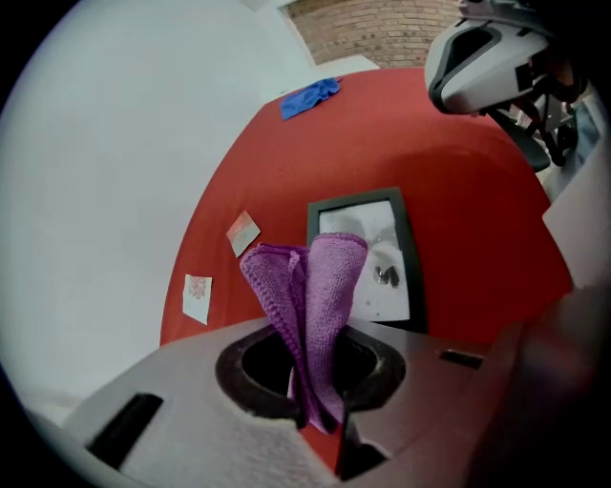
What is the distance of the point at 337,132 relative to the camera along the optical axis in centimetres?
24.6

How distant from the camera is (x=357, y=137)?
21.8cm

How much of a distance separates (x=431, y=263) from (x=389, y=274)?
4.7cm

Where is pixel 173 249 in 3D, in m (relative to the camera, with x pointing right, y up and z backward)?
(-0.384, -0.019, -0.327)

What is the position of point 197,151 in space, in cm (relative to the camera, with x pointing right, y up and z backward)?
(-36.3, 30.4, -36.1)

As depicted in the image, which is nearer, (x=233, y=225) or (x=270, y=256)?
(x=270, y=256)

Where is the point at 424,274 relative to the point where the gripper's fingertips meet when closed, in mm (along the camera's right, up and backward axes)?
(106, 23, -5)

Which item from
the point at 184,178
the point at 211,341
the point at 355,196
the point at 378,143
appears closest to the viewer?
the point at 211,341

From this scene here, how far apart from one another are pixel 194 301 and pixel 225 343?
26.7 centimetres

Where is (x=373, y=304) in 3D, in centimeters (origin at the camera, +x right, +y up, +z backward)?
(6.1, -5.6, -11.8)

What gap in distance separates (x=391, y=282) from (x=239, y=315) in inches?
7.80

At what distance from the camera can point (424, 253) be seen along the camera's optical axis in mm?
122

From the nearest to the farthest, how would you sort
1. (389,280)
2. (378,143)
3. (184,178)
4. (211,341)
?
(211,341), (389,280), (378,143), (184,178)

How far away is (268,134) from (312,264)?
456 millimetres

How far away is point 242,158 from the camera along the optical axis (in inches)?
14.59

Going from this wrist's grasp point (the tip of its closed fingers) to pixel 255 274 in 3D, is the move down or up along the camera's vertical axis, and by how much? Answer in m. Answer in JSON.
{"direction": "up", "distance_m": 0.034}

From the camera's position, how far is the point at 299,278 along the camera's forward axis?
0.093 m

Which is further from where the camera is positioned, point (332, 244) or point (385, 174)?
point (385, 174)

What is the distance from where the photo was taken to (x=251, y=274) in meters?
0.083

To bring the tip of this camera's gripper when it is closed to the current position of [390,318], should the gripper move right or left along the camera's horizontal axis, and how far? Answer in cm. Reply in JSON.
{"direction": "right", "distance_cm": 6.6}

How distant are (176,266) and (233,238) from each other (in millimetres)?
255

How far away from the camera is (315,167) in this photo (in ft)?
0.749

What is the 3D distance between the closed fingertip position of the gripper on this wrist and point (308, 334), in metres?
0.038

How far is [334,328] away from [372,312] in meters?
0.066

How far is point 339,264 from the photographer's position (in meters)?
0.083

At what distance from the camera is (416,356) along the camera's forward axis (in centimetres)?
4.2

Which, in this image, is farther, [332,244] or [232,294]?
[232,294]
